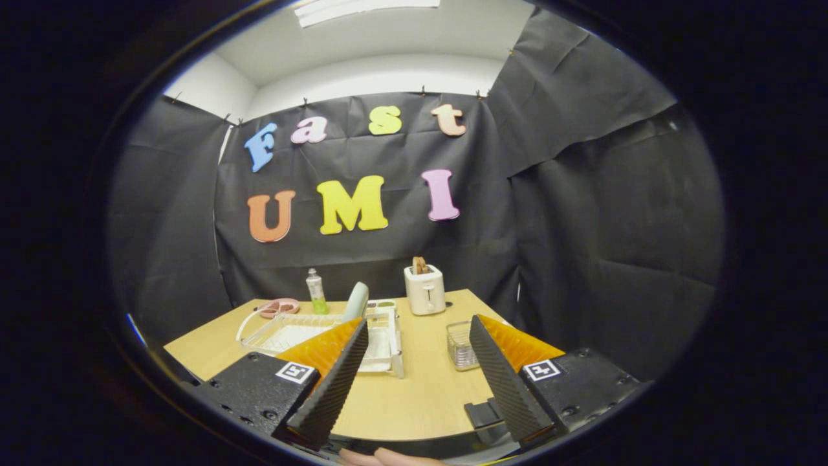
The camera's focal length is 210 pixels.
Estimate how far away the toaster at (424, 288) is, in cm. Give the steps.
Real size: about 12.5 cm
Endpoints: (406, 291), (443, 287)
Size in pixels = sqrt((443 - 406)^2 + (291 - 287)^2) = 37 px
Depth = focal length * real size / size in pixels = 210 * 12.5 / 37 = 70.9 cm
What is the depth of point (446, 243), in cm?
105.9
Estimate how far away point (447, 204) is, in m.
1.055
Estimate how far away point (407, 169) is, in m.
1.051
